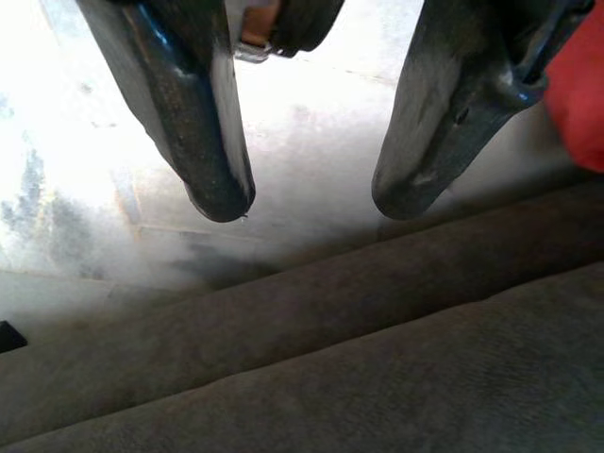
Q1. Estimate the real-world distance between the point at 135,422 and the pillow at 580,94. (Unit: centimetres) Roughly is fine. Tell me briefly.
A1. They're about 54 centimetres apart.

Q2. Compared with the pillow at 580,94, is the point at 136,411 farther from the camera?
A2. no

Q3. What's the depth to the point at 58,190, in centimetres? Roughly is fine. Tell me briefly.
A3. Maybe 44 centimetres.

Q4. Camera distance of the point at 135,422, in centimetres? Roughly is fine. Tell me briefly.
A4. Close to 28 centimetres.

